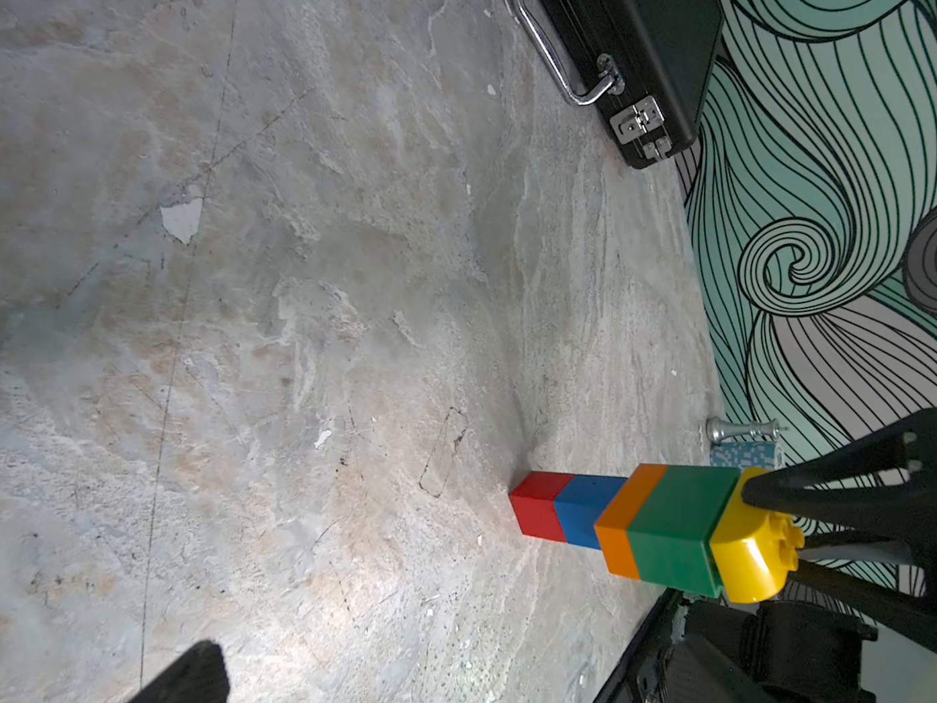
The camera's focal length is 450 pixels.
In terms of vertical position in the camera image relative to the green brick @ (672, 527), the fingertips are further down.
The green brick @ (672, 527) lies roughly 18 cm from the fingertips.
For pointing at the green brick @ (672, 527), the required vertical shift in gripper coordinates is down.
